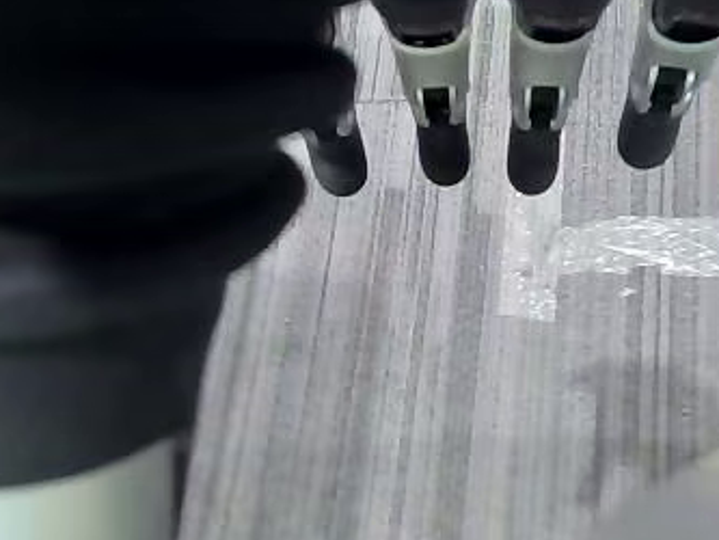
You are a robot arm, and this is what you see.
<question>From the camera's viewpoint, is the point at (x=169, y=439) closer in than the point at (x=292, y=322)?</question>
<answer>yes</answer>
<question>Is the point at (x=292, y=297) nearer than 200 cm to the camera or not?</question>
<answer>yes</answer>
<question>please estimate depth for the point at (x=147, y=286)</question>
<answer>It's about 7.3 cm away.</answer>
<question>Range to the point at (x=642, y=309)?</question>
<answer>Its depth is about 57.2 cm.</answer>
<question>Can you tell how far the point at (x=581, y=491) is from the camera?</question>
<answer>56.7 cm from the camera.</answer>
<question>From the viewpoint of this shot, is the point at (x=514, y=253) under 90 cm away?</question>
<answer>yes</answer>
